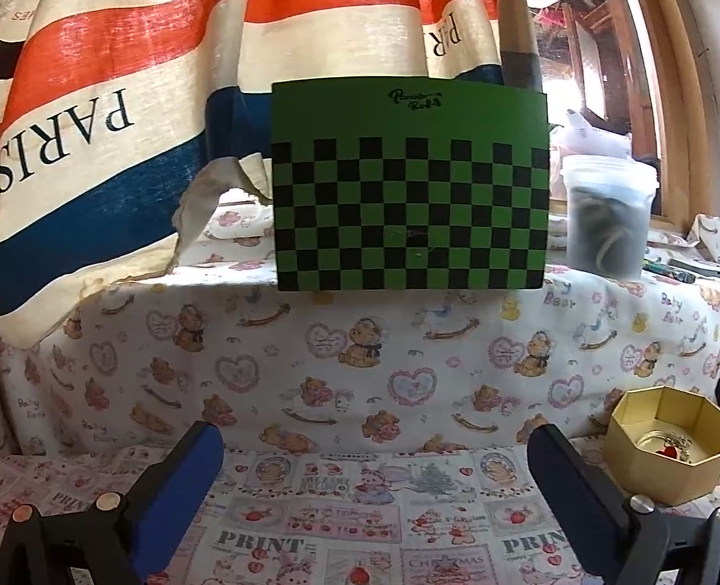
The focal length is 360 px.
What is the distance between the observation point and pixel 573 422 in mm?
264

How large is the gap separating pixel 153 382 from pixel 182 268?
0.355ft

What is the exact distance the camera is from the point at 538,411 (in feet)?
0.855

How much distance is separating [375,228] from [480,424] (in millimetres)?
177

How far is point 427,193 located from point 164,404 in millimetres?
264

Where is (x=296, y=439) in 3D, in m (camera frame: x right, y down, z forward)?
(-0.052, 0.117, 0.269)

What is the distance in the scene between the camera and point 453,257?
8.43 inches

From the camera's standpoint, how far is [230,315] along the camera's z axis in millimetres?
248

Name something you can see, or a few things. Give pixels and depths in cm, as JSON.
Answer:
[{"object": "printed cloth", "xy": [362, 563], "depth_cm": 16.1}, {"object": "green checkered box", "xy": [409, 192], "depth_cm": 20.4}]

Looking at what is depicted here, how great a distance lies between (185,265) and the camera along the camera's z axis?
12.98 inches

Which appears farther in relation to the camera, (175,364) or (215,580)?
(175,364)

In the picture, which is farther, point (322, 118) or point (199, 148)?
point (199, 148)

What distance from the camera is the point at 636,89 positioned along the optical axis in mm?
599

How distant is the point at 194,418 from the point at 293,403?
0.301 feet

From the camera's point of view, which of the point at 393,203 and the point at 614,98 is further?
the point at 614,98

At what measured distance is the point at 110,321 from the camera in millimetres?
249

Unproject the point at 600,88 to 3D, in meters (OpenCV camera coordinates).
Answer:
(0.716, -0.641, 0.789)

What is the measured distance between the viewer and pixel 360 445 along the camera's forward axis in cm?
26.9
